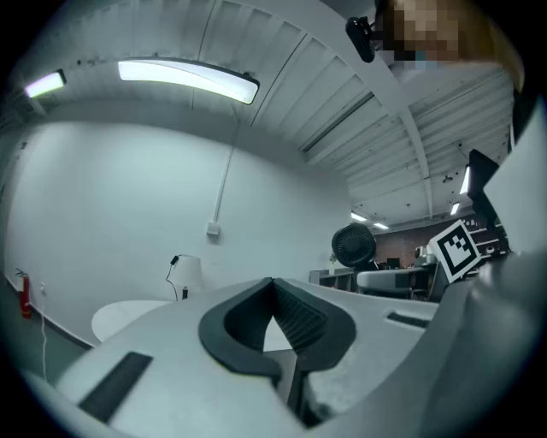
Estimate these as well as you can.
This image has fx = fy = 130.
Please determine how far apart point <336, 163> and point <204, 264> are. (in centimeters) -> Approx. 223.8 cm
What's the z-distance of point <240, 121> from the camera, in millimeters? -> Approx. 1298 mm
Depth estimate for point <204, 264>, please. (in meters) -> Approx. 0.885 m
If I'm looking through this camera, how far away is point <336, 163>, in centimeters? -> Approx. 189.7 cm
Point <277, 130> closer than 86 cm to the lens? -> No
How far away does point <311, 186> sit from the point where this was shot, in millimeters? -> Approx. 1625 mm
